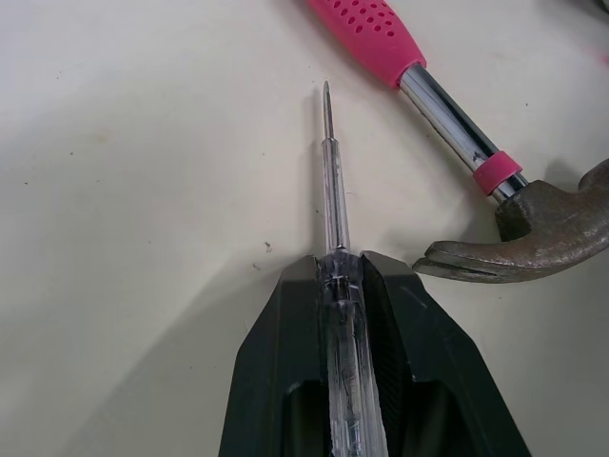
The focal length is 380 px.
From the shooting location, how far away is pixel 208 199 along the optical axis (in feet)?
0.352

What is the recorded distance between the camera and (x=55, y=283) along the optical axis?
96mm

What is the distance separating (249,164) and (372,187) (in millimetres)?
37

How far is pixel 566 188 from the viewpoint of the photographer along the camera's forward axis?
0.381 ft

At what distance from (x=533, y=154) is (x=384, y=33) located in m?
0.062

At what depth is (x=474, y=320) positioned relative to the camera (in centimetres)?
10.1

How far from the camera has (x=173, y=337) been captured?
0.093m

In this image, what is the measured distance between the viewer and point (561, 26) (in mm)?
149

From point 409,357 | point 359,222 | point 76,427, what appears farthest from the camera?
point 359,222

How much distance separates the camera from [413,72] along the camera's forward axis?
0.115 metres

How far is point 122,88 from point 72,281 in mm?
64

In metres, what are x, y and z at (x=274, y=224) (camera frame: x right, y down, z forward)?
(-0.009, -0.002, 0.106)

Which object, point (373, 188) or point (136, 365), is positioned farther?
point (373, 188)

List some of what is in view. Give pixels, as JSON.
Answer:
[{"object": "clear-handled screwdriver", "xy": [327, 172]}]

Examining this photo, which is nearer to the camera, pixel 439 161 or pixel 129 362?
pixel 129 362

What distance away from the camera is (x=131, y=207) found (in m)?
0.105

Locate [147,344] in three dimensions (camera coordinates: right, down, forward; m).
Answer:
(-0.039, 0.028, 0.092)

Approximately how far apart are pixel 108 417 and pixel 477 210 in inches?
4.39
